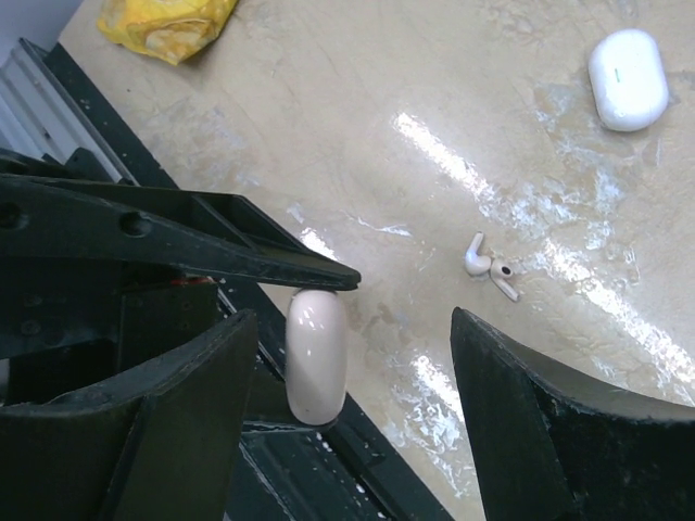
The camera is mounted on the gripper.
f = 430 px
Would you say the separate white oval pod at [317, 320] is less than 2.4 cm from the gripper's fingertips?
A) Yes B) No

A)

